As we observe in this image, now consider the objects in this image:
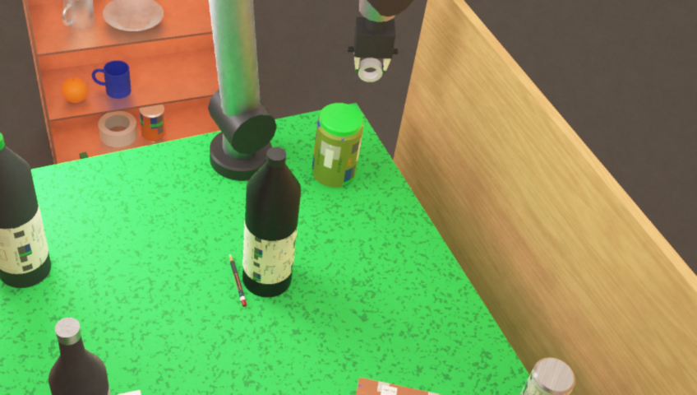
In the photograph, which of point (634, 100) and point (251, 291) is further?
point (634, 100)

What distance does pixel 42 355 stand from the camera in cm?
139.4

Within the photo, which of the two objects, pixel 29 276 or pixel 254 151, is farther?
pixel 254 151

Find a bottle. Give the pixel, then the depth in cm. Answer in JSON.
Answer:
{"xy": [270, 226], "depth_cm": 138.3}

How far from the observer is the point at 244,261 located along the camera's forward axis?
1491 mm

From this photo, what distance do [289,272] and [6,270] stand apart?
18.60 inches

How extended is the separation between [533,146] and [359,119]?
0.326 meters

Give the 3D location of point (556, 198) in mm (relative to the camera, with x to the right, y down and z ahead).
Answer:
(366, 2, 1522)

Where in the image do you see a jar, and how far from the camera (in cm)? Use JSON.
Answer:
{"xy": [337, 145], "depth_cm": 162.9}

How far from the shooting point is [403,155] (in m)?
2.067

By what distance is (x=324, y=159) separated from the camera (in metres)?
1.666

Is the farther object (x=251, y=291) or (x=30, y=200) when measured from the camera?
(x=251, y=291)

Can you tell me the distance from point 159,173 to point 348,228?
1.264 feet

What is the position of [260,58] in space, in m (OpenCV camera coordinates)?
(-0.307, -0.489, 3.042)

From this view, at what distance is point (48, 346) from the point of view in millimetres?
1407

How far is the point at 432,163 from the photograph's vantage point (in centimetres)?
193.3

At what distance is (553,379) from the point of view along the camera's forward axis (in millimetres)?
1330

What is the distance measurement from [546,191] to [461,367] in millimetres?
349

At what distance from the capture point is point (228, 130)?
1617 millimetres
